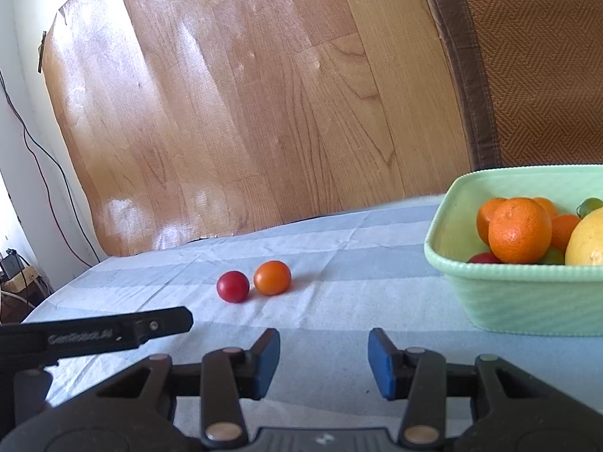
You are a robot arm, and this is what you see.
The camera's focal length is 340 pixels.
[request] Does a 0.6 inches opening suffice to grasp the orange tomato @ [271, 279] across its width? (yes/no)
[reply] no
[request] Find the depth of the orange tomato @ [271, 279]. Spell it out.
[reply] eleven inches
